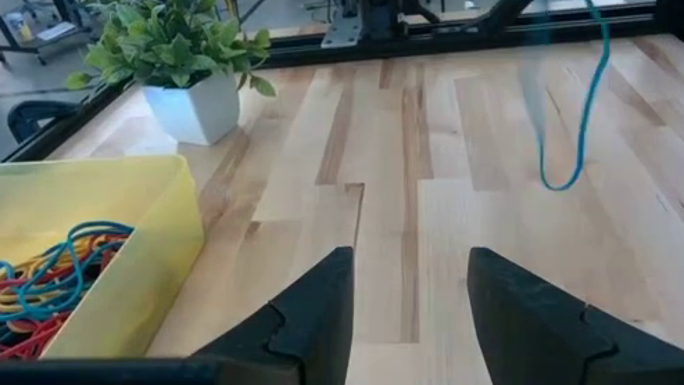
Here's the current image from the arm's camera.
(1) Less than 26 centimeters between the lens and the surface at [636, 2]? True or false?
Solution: false
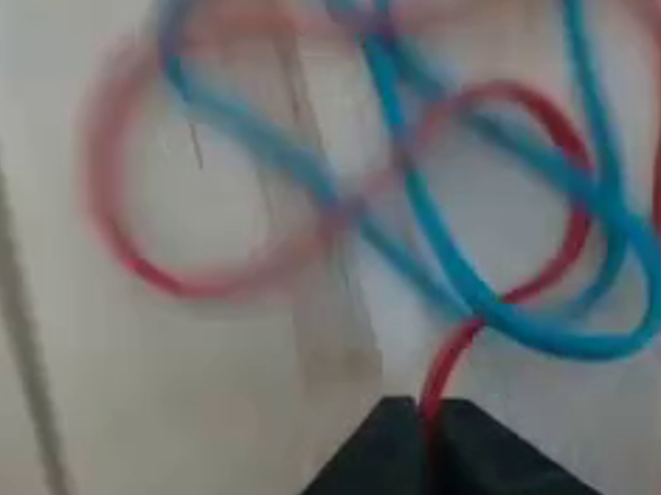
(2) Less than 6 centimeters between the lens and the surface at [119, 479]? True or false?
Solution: false
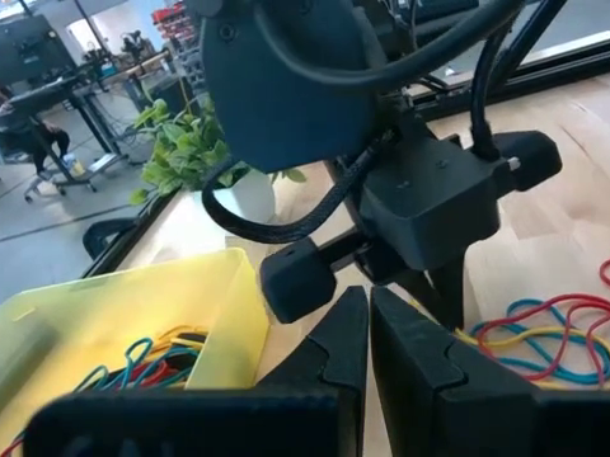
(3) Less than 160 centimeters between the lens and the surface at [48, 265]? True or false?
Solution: false
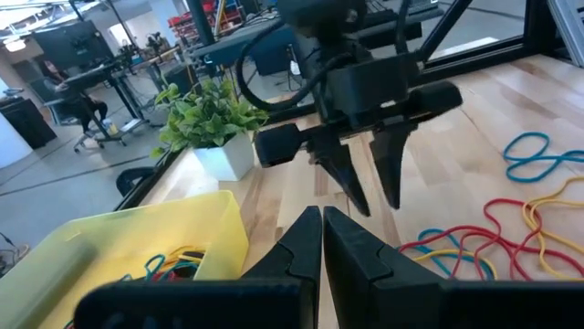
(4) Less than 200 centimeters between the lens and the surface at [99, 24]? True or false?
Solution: false
